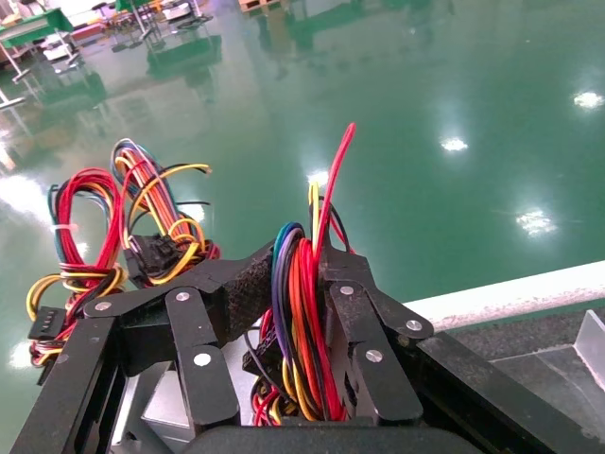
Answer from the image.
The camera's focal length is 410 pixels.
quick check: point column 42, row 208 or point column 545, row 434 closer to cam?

point column 545, row 434

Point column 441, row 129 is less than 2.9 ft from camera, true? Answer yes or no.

No.

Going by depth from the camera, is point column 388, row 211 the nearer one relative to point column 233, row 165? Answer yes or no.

Yes.

